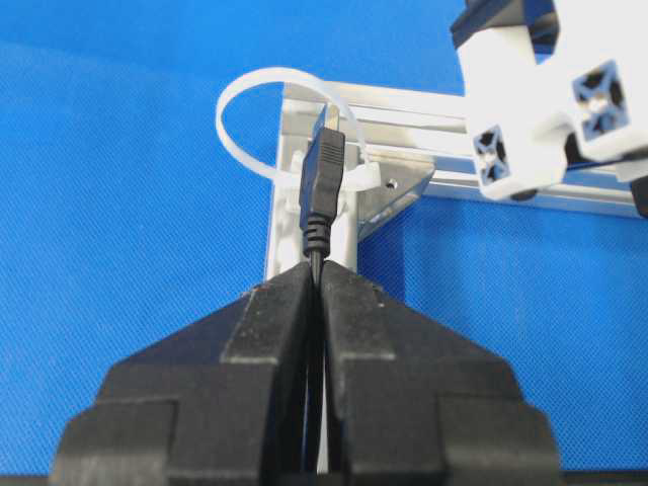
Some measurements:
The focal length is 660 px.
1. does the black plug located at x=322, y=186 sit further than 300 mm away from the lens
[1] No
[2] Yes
[1] No
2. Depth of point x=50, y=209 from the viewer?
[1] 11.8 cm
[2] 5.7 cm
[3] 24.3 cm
[3] 24.3 cm
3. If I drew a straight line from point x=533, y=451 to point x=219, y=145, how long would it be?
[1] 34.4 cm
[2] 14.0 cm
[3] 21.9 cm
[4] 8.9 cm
[3] 21.9 cm
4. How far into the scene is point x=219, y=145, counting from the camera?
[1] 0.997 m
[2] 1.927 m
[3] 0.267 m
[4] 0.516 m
[3] 0.267 m
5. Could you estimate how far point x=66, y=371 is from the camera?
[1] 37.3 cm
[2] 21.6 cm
[2] 21.6 cm
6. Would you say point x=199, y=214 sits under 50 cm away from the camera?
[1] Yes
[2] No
[1] Yes
